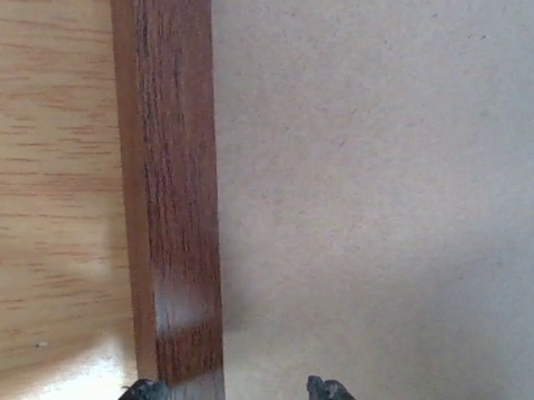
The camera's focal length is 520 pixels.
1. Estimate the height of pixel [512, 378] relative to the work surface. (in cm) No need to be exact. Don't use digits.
Zero centimetres
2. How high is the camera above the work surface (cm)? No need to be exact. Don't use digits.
Eleven centimetres
